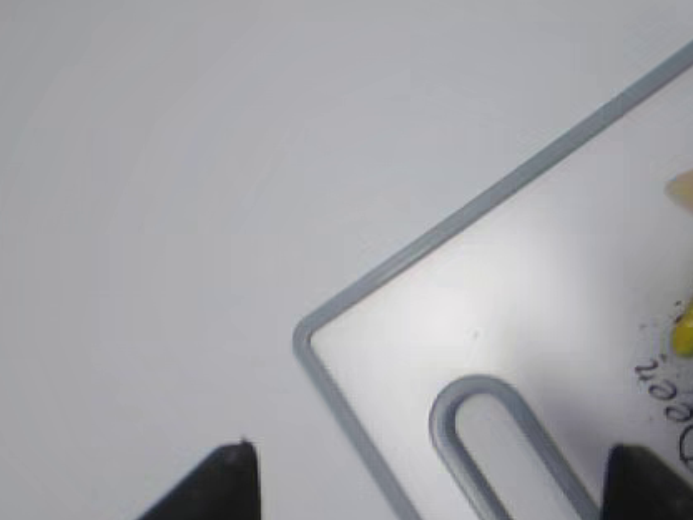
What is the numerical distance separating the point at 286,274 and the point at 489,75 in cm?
11.8

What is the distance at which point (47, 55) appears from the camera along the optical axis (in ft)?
1.299

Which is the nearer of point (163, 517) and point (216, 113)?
point (163, 517)

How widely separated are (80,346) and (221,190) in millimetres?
96

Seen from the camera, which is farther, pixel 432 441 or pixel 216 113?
pixel 216 113

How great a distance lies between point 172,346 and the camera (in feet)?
1.193

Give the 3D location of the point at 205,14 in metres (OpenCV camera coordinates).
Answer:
(-0.062, -0.108, 0.373)

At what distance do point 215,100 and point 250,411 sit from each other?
0.136 m

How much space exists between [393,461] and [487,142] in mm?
134

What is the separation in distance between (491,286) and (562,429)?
0.203ft

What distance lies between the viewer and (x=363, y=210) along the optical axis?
0.342 metres

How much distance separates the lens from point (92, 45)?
389 millimetres

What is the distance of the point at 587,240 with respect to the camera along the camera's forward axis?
31.0 cm

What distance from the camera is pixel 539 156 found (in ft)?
1.040

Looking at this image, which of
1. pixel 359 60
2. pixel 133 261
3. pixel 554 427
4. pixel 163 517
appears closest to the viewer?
pixel 163 517

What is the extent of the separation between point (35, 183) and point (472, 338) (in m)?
0.215

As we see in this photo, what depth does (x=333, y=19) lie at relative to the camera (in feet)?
1.161

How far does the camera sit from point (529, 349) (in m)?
0.312

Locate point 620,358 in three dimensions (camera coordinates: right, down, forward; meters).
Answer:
(0.104, 0.037, 0.301)

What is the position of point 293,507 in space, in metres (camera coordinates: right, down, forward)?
(-0.022, 0.103, 0.341)

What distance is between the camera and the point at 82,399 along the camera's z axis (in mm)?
375

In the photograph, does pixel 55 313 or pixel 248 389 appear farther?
pixel 55 313

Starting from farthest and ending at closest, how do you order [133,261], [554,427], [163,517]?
[133,261]
[554,427]
[163,517]
